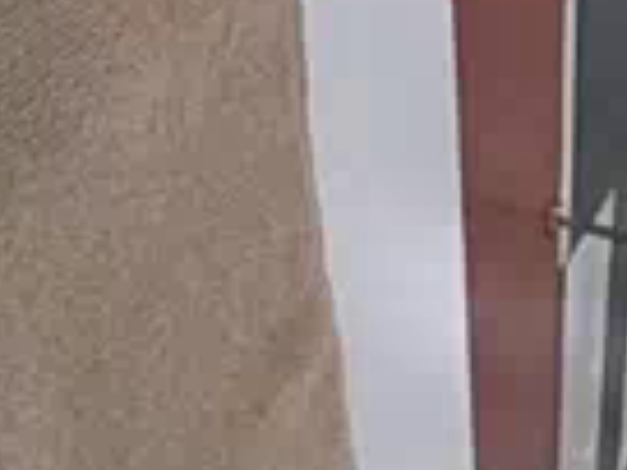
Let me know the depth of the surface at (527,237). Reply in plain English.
The surface at (527,237) sits 3333 mm from the camera.
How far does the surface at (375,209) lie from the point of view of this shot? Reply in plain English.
The surface at (375,209) has a depth from the camera of 452 mm.
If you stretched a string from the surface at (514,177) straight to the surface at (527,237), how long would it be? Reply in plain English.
From the surface at (514,177) to the surface at (527,237) it is 312 mm.
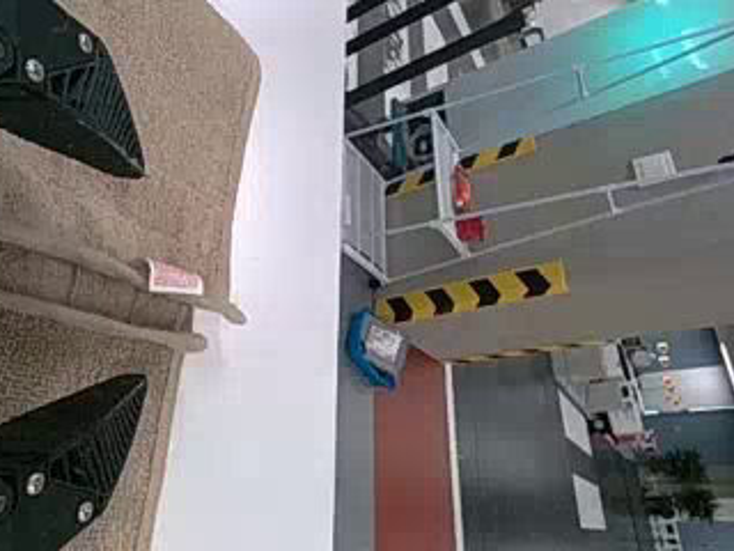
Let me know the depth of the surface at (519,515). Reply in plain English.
The surface at (519,515) sits 3625 mm from the camera.
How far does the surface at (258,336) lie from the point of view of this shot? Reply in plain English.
The surface at (258,336) has a depth from the camera of 296 mm.
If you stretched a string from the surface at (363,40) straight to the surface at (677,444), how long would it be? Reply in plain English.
From the surface at (363,40) to the surface at (677,444) it is 13538 mm.
